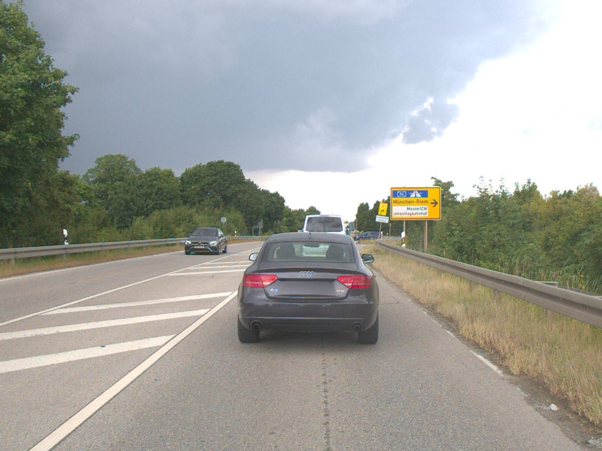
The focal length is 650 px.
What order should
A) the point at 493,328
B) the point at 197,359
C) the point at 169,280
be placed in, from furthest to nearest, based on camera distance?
the point at 169,280 > the point at 493,328 > the point at 197,359

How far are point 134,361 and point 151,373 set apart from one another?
602 millimetres

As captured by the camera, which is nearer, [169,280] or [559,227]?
[169,280]

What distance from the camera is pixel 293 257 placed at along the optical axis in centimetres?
763

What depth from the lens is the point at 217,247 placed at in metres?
35.9

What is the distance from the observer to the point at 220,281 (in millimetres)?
18150

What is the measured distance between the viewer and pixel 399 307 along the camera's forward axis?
1219 cm

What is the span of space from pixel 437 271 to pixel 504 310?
7.29 m

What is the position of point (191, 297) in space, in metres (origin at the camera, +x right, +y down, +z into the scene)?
(-2.30, 1.45, 13.85)

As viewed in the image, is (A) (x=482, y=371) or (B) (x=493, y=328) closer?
(A) (x=482, y=371)

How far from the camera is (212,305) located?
12406 mm

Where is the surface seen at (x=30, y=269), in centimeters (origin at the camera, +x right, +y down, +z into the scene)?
(-841, 131, 2067)

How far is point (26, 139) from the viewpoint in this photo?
22.3 m

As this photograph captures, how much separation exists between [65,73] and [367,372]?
21.7m

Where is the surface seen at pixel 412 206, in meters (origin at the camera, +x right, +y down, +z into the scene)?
(5.31, -0.88, 30.86)

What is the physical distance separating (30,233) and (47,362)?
64.3ft

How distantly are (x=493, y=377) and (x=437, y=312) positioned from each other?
185 inches

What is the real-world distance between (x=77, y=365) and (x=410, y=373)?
3549 millimetres

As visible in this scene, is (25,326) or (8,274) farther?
(8,274)

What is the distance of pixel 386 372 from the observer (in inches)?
266

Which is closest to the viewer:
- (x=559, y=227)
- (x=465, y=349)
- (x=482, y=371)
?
(x=482, y=371)

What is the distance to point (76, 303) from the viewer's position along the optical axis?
1262cm

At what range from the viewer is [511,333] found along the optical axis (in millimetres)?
7972
